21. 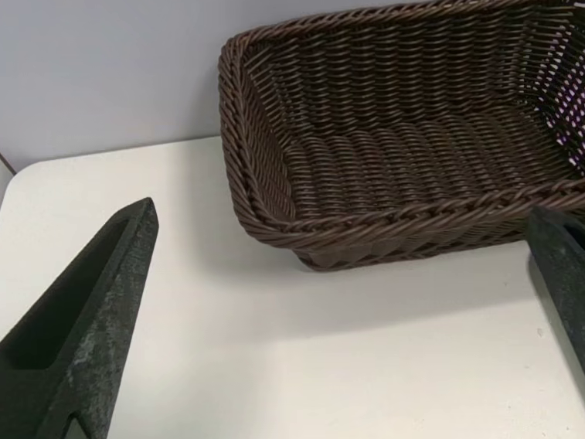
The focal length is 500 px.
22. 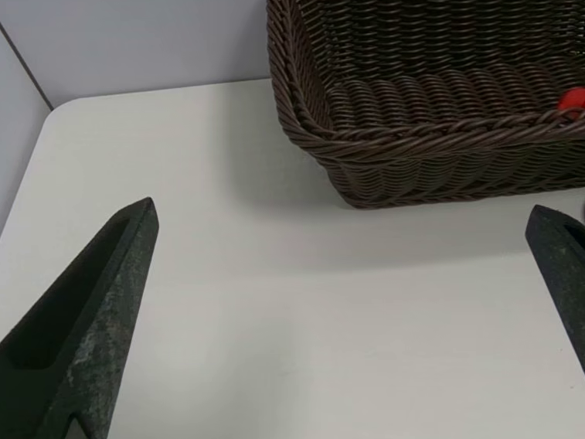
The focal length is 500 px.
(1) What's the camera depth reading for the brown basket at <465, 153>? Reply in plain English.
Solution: Around 28.0 cm.
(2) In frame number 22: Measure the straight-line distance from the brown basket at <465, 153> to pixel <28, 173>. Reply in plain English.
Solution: I'd say 34.4 cm.
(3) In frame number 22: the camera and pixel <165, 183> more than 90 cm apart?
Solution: No.
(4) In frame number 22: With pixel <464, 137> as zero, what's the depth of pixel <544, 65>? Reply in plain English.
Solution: Pixel <544, 65> is farther by 15.9 cm.
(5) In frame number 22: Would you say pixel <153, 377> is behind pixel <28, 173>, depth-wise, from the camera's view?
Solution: No.
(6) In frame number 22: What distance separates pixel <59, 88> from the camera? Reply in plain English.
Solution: Depth: 46.2 cm.
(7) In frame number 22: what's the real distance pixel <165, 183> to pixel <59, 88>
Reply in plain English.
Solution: Just about 16.4 cm.
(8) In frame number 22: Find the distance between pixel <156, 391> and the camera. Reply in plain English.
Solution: 29.3 cm.
